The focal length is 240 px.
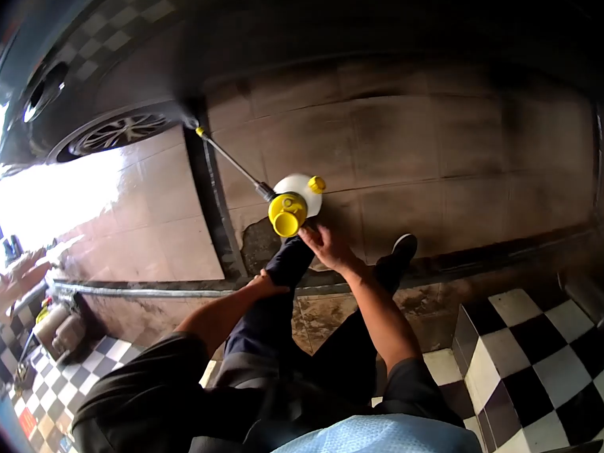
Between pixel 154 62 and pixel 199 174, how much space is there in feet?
1.976

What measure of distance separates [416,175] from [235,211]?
2.784 feet

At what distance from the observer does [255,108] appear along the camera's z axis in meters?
0.980

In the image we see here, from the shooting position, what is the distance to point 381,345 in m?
0.409

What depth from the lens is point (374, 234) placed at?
118.2 centimetres

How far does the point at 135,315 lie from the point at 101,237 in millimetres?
657

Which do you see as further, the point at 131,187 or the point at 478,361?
the point at 131,187

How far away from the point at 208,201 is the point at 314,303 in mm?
754

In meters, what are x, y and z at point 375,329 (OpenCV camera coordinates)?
(0.137, 0.195, 0.417)

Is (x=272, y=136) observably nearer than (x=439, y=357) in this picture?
Yes

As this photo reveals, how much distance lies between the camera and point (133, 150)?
3.617ft

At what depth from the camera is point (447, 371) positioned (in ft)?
3.827

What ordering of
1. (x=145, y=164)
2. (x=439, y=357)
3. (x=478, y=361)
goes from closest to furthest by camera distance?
1. (x=478, y=361)
2. (x=145, y=164)
3. (x=439, y=357)

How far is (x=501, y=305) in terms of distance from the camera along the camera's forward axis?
0.965 m

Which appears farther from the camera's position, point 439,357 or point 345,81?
point 439,357

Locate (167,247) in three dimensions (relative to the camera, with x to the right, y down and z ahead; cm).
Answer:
(-77.7, 12.1, 125.2)

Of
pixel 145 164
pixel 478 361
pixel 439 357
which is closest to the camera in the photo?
pixel 478 361

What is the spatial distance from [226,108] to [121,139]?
540 mm

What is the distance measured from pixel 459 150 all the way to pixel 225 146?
3.501 ft

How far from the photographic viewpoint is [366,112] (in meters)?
0.938

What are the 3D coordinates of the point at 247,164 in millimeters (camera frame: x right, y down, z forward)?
(-249, -279, 1058)

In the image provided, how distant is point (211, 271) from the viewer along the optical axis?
4.127 ft

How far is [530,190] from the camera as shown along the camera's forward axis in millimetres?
823
